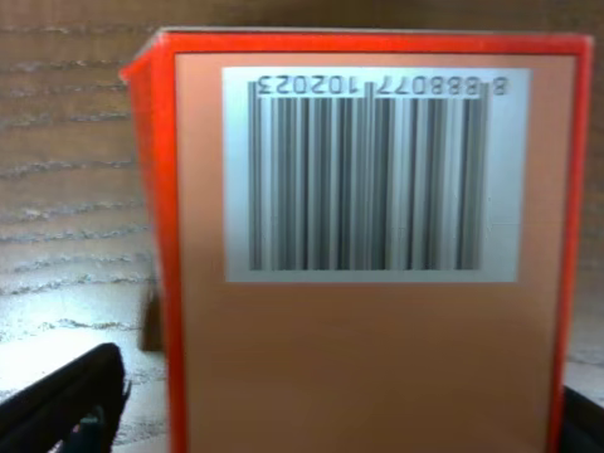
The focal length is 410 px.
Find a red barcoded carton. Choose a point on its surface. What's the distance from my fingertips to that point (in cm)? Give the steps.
Where the fingertips would meet: pixel (287, 374), depth ~ 9.5 cm
Red barcoded carton: pixel (360, 155), depth ~ 5.5 cm
Forward = object depth - fingertip depth = 5.5 - 9.5 = -4.0 cm
Right of the fingertips ~ 1.0 cm
Down from the fingertips ~ -4.4 cm
Total distance = sqrt(forward**2 + right**2 + down**2) = sqrt((-4.0)**2 + 1.0**2 + (-4.4)**2) = 6.0 cm
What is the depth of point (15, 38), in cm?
9.0
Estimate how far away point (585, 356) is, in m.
0.108
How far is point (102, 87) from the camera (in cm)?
9.2
